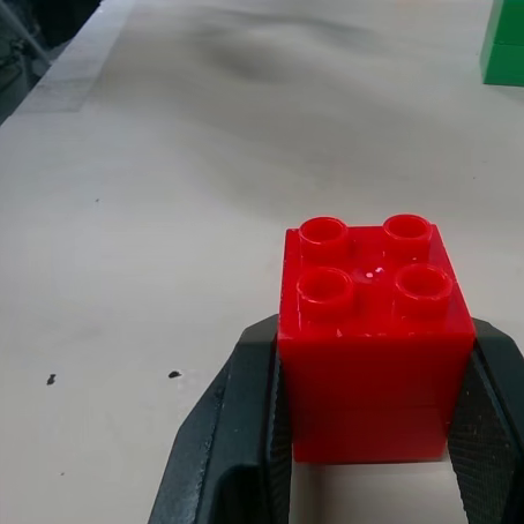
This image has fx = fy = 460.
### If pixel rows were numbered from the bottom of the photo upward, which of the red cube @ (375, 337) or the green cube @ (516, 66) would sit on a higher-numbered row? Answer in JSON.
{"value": "the green cube"}

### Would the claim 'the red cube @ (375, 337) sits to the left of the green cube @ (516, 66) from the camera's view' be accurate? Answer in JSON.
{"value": "yes"}

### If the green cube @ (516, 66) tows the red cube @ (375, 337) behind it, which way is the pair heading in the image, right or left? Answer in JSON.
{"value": "right"}

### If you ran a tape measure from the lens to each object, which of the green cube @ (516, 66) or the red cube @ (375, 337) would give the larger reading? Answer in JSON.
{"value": "the green cube"}

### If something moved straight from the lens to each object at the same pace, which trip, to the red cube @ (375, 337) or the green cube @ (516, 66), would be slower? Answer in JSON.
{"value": "the green cube"}

